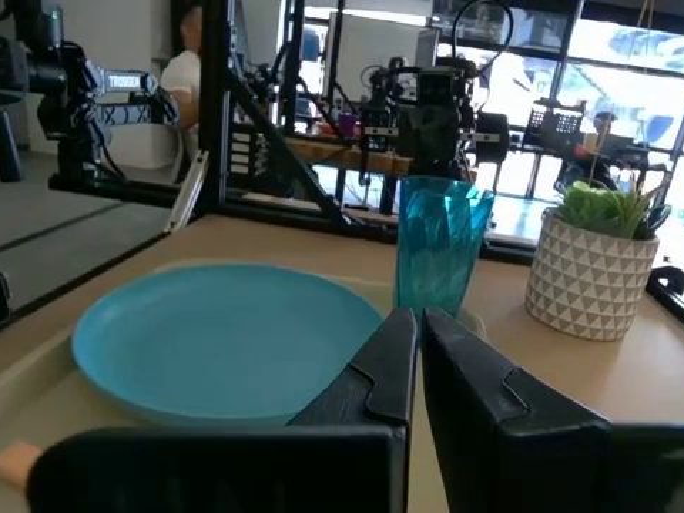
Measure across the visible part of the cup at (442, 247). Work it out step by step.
Physical size ~ 8.3 cm
Endpoints: (396, 244), (480, 251)
Size in pixels = sqrt((480 - 396)**2 + (251 - 244)**2) = 84 px
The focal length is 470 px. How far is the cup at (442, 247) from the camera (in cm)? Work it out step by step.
Depth = focal length * physical size / size in pixels = 470 * 8.3 / 84 = 46.4 cm
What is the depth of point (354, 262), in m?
0.690
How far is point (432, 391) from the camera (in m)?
0.095
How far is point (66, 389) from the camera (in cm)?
34.5
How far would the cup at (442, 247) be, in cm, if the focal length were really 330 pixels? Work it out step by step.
Depth = focal length * physical size / size in pixels = 330 * 8.3 / 84 = 32.6 cm
